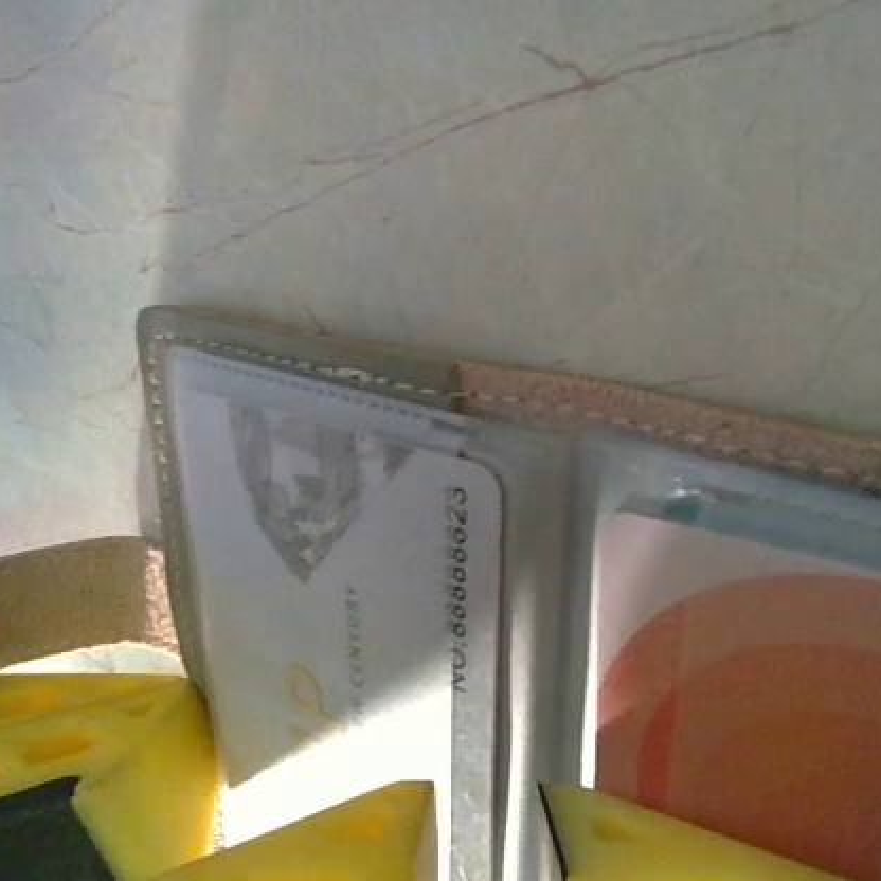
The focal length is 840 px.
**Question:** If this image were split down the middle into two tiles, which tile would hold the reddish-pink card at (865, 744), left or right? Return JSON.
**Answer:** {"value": "right"}

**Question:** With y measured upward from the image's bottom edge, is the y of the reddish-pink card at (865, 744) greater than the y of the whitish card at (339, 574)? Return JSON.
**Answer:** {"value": "no"}

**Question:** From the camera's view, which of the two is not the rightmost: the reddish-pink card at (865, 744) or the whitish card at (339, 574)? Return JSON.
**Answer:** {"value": "the whitish card"}

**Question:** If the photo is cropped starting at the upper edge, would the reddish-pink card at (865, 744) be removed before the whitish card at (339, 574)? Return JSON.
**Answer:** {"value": "no"}

